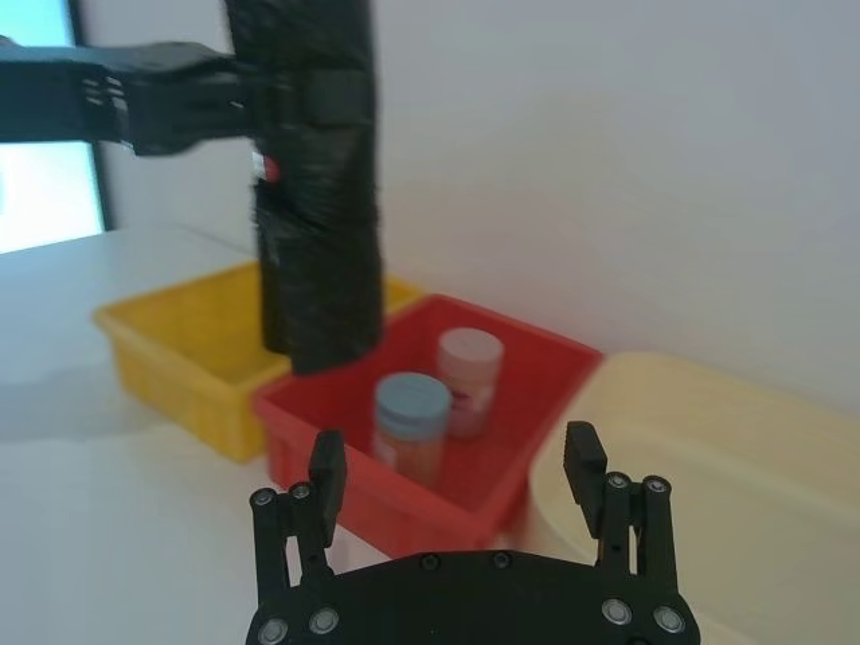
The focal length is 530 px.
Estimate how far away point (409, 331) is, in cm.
49.5
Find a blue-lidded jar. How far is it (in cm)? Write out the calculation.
Location: (413, 402)
Edges: (375, 420), (444, 433)
Apparent size = sqrt((444 - 375)**2 + (433 - 420)**2) = 70 px
True size ~ 4.5 cm
Distance from the camera = focal length * true size / apparent size = 530 * 4.5 / 70 = 34.1 cm
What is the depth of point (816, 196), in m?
0.393
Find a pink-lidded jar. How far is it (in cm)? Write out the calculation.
Location: (470, 352)
Edges: (470, 328), (470, 437)
Apparent size = 437 - 328 = 109 px
True size ~ 8.9 cm
Distance from the camera = focal length * true size / apparent size = 530 * 8.9 / 109 = 43.3 cm
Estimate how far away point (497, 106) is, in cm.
49.8
